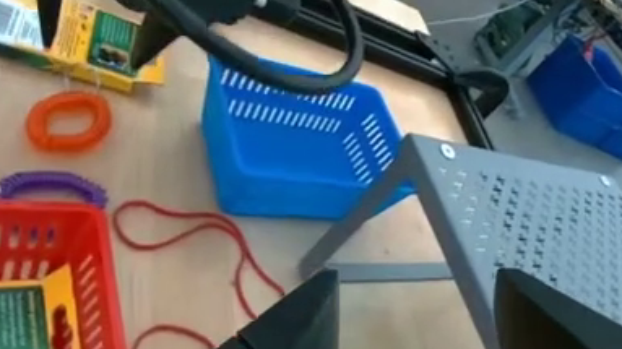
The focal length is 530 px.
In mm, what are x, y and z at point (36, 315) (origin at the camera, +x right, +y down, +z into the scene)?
(-126, 65, 251)

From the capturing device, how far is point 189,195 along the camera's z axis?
35.7 centimetres

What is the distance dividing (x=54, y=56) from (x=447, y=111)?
16.55 inches

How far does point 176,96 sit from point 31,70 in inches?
3.70

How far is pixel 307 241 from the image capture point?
0.38 m

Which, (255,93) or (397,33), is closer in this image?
(255,93)

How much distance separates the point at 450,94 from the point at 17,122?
47.7 cm

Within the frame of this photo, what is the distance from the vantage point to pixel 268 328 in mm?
76

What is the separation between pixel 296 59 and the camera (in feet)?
1.73

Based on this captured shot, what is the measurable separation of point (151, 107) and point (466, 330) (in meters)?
0.29

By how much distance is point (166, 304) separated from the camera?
0.30 m

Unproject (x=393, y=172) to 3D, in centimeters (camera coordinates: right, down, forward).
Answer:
(4.5, -0.1, 28.3)

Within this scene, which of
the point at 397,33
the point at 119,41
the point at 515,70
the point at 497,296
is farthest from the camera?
the point at 515,70

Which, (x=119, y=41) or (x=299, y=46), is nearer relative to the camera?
(x=119, y=41)

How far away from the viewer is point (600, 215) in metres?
0.33

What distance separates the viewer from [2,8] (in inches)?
14.43

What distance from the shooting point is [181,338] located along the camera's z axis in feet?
0.95

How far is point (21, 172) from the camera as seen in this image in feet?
1.00

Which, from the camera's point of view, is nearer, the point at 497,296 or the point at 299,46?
the point at 497,296

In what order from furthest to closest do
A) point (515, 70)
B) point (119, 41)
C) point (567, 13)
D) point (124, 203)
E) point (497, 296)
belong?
point (515, 70) → point (567, 13) → point (119, 41) → point (124, 203) → point (497, 296)

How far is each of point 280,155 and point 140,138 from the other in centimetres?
10.6

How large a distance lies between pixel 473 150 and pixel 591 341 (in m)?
0.24

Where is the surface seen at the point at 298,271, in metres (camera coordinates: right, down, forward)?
(-0.008, 0.067, 0.359)
